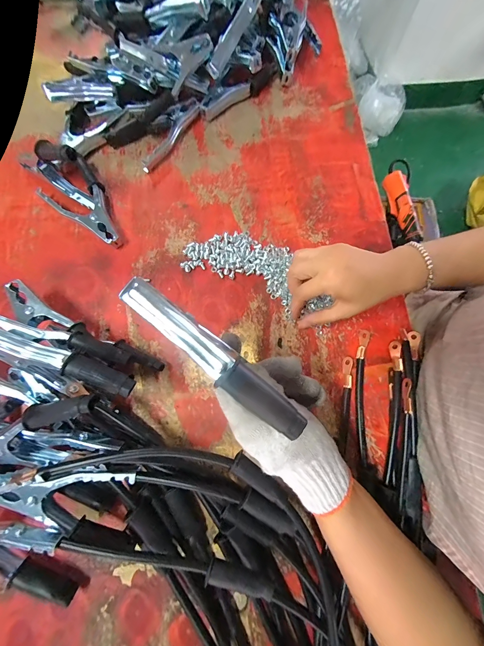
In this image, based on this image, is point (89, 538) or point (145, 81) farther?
point (145, 81)

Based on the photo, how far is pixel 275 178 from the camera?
40.2 centimetres

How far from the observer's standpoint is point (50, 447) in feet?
0.86

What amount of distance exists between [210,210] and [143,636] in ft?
1.62

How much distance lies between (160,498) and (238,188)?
0.41 metres

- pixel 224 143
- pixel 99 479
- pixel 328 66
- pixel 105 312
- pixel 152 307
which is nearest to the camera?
pixel 152 307

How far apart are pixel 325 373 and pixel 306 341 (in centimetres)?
4.5

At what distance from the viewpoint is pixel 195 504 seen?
294mm

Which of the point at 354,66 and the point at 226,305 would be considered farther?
the point at 354,66

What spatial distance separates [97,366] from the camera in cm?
24.3

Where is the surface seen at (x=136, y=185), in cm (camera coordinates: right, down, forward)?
(-15.5, -20.2, 38.9)

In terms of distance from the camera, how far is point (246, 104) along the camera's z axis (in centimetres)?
43.5

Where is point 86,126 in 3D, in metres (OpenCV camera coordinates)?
(-0.241, -0.304, 0.409)

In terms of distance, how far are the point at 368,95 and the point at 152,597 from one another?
75.60 inches

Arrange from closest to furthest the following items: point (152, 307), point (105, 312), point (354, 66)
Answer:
point (152, 307), point (105, 312), point (354, 66)

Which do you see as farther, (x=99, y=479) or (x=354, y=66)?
(x=354, y=66)

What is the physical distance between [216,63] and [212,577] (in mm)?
614

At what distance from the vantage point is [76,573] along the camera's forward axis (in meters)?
0.28

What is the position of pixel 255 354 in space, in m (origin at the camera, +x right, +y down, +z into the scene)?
(0.017, 0.040, 0.334)

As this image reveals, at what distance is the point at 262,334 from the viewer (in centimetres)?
34.1

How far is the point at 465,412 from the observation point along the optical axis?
0.19m

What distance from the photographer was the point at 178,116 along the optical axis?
40.1 cm

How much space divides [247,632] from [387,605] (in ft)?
0.51
